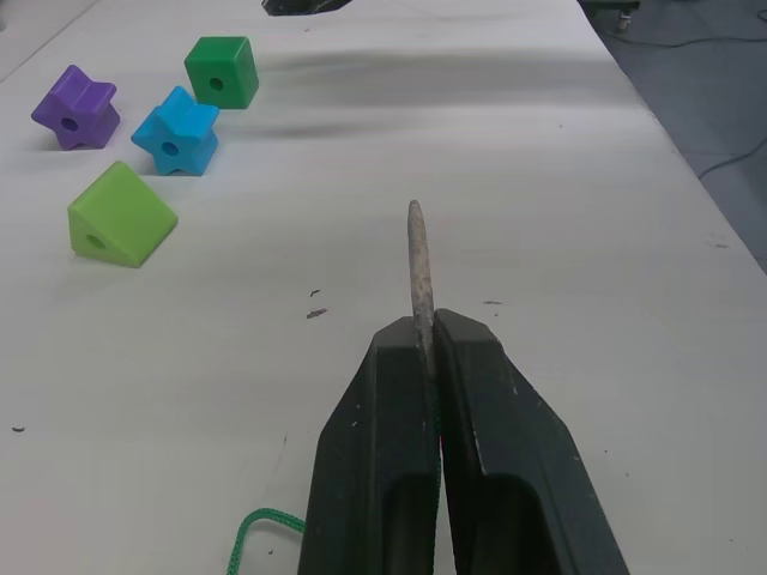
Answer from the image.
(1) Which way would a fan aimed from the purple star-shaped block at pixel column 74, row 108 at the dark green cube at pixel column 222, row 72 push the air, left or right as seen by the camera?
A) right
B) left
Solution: A)
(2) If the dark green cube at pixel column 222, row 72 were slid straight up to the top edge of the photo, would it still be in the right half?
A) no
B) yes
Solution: A)
